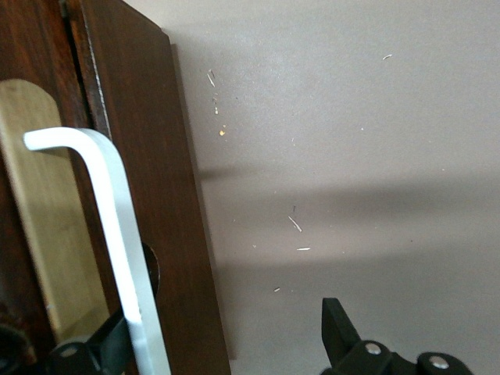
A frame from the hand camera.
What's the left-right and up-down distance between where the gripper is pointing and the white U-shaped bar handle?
0.049m to the left and 0.080m up
